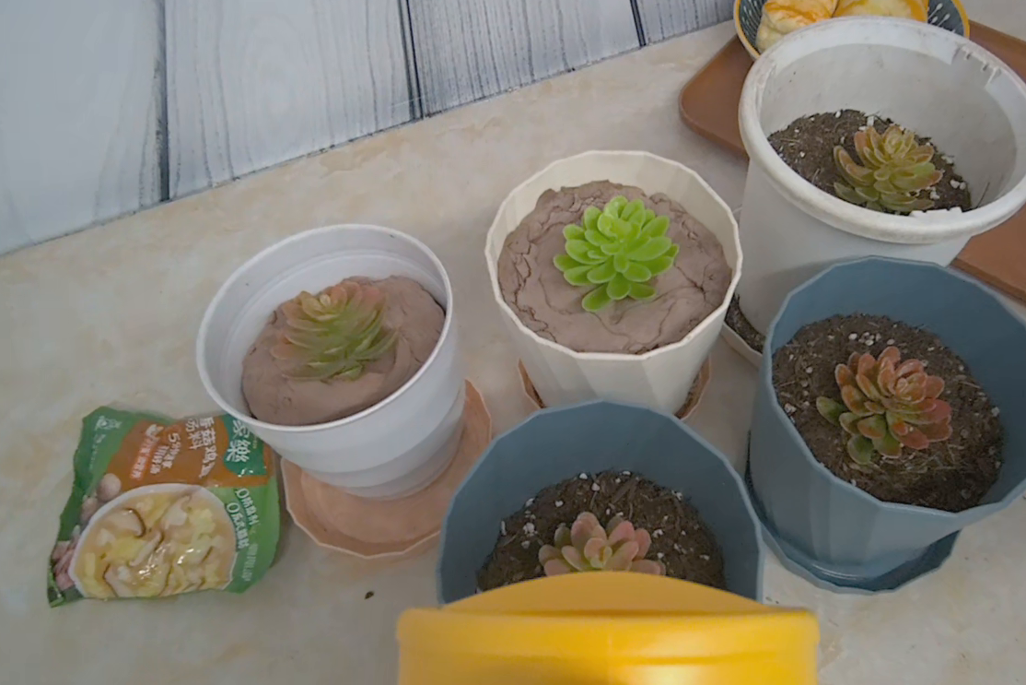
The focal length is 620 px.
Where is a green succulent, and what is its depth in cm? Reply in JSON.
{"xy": [622, 249], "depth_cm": 32.4}
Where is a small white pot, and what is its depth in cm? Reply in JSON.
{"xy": [898, 69], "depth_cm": 39.3}
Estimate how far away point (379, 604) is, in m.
0.37
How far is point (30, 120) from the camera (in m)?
0.46
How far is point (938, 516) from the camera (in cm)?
26.4
